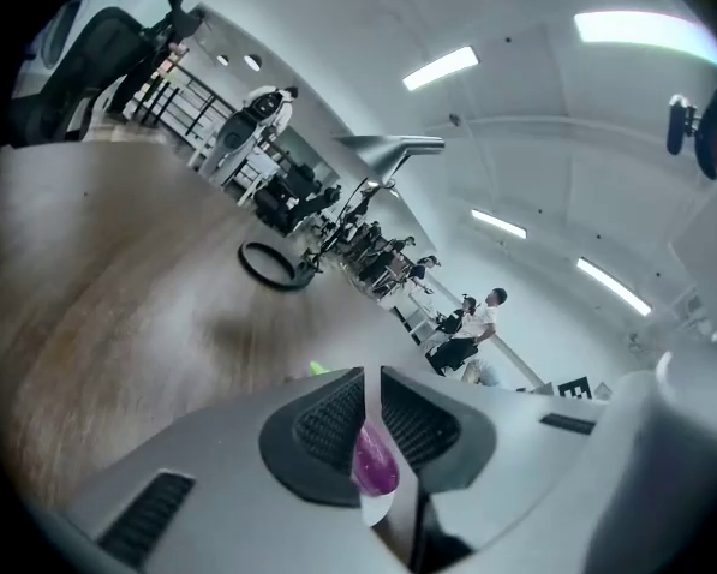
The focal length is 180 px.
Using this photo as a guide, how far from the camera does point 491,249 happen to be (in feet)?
12.117

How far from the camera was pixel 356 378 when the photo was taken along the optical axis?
97 millimetres

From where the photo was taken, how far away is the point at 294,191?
7.992 ft

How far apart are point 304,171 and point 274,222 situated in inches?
49.24

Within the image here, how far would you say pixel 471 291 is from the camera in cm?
369.2

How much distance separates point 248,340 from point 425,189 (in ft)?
14.793

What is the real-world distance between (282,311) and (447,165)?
445.5 cm

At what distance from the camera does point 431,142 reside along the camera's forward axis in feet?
1.183

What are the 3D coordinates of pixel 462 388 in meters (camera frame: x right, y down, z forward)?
(0.048, 0.048, 0.071)

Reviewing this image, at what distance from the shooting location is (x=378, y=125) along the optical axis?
2.732 meters

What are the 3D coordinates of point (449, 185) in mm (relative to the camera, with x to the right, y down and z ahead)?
(2187, -2457, 3710)

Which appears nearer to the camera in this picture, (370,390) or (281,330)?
(281,330)

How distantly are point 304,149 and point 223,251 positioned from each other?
204.55 inches

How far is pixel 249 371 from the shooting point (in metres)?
0.178

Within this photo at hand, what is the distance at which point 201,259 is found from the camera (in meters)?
0.226

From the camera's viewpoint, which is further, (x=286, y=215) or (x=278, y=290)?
(x=286, y=215)

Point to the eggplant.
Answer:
(375, 459)
